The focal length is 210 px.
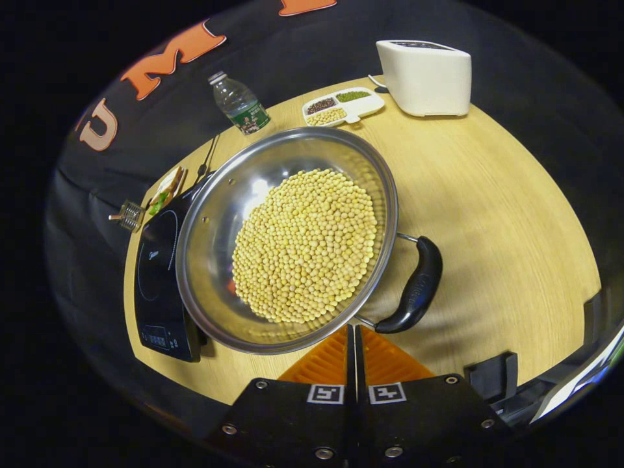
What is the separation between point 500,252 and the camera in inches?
5.62

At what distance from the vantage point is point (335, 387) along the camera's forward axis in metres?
0.060

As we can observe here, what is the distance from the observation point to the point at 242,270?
25.1 cm

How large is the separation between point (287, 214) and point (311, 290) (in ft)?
0.344

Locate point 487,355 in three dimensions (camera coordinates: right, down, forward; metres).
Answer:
(0.150, 0.118, 0.109)

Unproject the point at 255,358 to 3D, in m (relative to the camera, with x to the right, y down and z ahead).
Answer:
(-0.074, 0.163, 0.207)

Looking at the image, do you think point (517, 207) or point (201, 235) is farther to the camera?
point (201, 235)

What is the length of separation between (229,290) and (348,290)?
15.1 centimetres

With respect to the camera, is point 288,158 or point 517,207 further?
point 288,158

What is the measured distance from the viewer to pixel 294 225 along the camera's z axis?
0.241 meters

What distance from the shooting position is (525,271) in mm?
122

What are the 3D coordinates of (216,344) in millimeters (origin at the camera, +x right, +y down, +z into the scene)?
(-143, 168, 240)

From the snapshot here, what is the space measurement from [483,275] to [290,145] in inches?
10.42

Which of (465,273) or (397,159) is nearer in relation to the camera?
(465,273)

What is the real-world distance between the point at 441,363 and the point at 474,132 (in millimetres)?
334

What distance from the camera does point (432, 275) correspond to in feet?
0.477

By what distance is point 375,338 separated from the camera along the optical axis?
0.109m

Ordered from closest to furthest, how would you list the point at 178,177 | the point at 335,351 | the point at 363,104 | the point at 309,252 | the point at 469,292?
the point at 335,351, the point at 469,292, the point at 309,252, the point at 363,104, the point at 178,177

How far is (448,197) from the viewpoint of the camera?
191 mm

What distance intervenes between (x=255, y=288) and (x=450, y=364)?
22.0 centimetres

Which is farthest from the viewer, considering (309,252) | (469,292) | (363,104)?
(363,104)

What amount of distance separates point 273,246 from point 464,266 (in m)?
0.200

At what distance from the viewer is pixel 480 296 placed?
137 millimetres
